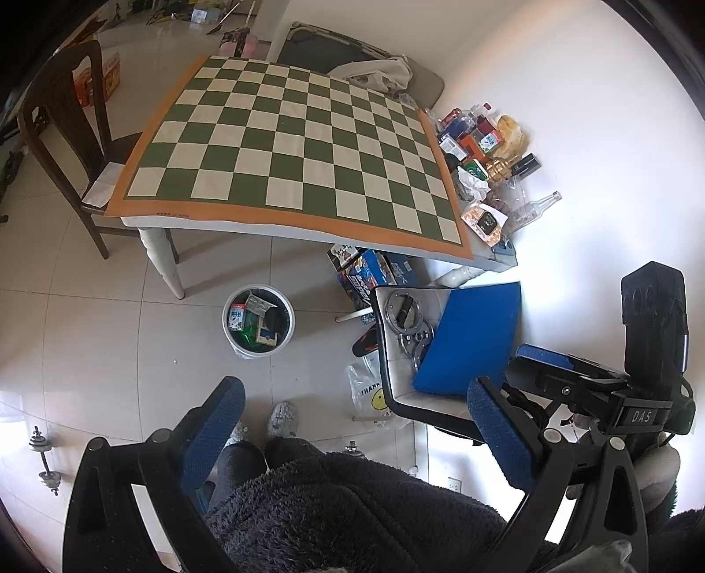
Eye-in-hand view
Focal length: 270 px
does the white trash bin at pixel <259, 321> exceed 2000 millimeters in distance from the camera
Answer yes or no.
no
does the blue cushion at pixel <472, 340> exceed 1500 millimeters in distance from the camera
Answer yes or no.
no
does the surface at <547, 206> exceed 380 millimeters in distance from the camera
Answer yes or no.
yes
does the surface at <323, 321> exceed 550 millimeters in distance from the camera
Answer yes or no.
yes
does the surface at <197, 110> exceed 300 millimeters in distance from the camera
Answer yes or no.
yes
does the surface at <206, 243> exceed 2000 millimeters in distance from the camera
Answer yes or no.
no
